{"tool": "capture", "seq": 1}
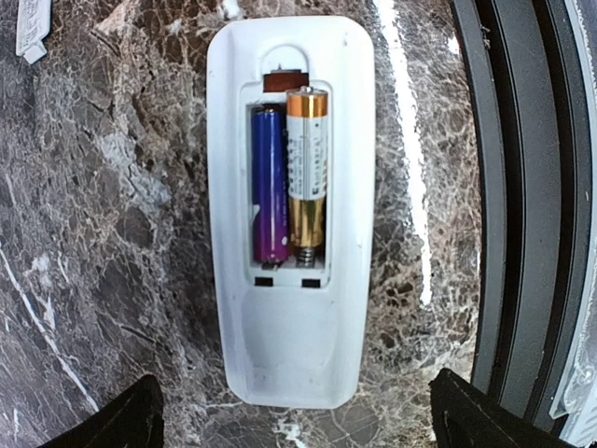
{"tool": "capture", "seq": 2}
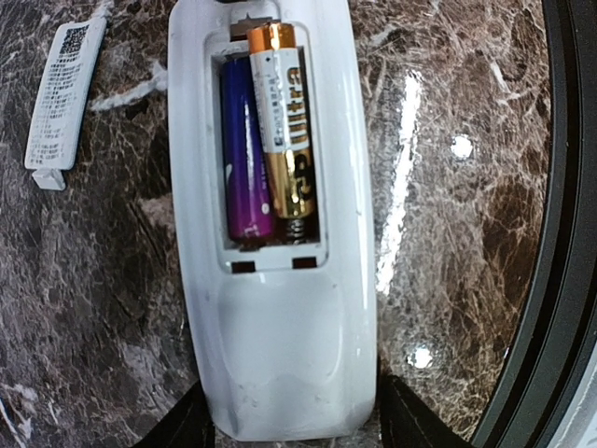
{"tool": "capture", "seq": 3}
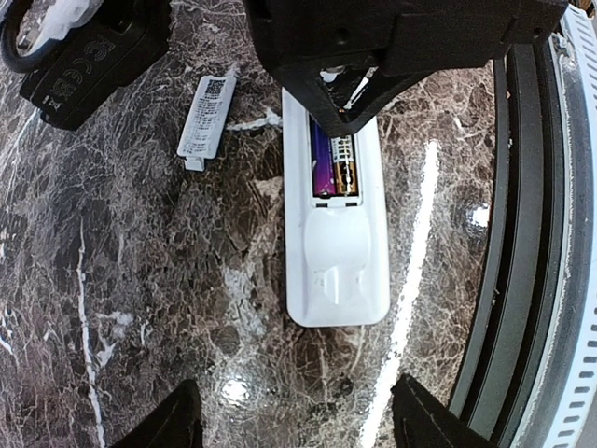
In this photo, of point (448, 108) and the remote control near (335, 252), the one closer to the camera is the remote control near (335, 252).
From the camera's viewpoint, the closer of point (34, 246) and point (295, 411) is point (295, 411).
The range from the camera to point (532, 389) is 14 cm.
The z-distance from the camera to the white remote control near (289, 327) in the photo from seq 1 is 9 cm.
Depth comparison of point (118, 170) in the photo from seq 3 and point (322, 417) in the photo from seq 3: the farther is point (118, 170) in the photo from seq 3.
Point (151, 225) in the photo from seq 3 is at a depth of 17 cm.
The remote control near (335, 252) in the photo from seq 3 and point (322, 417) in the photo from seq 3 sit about 9 cm from each other.
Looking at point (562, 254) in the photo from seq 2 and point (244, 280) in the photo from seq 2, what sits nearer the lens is point (244, 280) in the photo from seq 2.
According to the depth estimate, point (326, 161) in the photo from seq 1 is 8 cm from the camera.
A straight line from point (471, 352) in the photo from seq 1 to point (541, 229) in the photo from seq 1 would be 6 cm long.
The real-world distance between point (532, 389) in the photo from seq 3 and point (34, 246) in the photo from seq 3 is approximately 35 cm.
